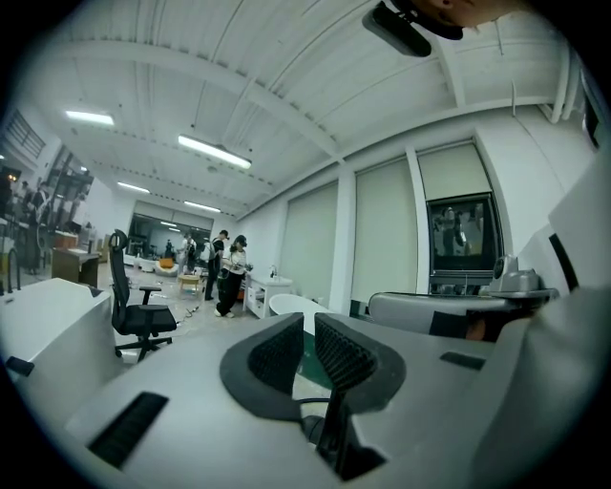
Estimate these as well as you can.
What's the length of the vector from the distant people @ (229, 271) to the spot at (269, 205) in centimeters?
The segment joining the distant people @ (229, 271) and the spot at (269, 205) has a length of 207cm.

What's the distance to the distant people @ (229, 271) from the camera position in centimeters?
The distant people @ (229, 271) is at a depth of 219cm.

Judging by depth only, is the spot at (305, 260) nearer to the viewer than the spot at (399, 136)?
No.

Tell me the distance from the viewpoint to the spot at (240, 179). I need it in centimeters.
The picture puts the spot at (240, 179) at a depth of 271cm.

Check the photo: how much farther is the spot at (269, 205) than the spot at (303, 239) in centimeters?
Subtracting the depth of the spot at (303, 239) from that of the spot at (269, 205) gives 104cm.

Does the spot at (371, 131) lie beyond 70cm of the camera?
Yes.

